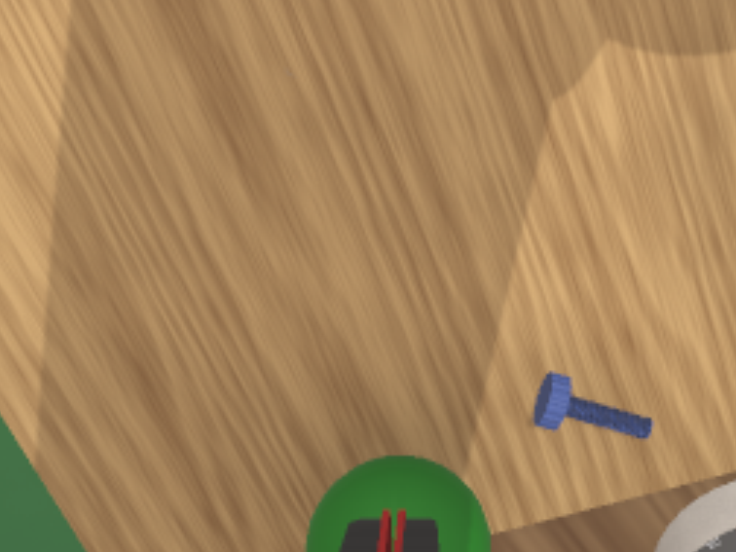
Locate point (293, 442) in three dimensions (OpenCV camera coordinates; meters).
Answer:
(-0.016, 0.037, 0.265)

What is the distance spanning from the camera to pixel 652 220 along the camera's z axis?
23.0cm

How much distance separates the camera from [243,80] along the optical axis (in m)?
0.225

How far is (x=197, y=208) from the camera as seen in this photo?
0.783 feet

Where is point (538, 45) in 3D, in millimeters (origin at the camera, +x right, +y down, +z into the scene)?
(32, -44, 216)

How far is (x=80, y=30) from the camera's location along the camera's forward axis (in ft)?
0.732

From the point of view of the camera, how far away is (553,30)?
21.4 cm

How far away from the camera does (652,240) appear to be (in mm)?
233

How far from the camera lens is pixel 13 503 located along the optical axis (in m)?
1.339

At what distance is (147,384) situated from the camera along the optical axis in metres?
0.260
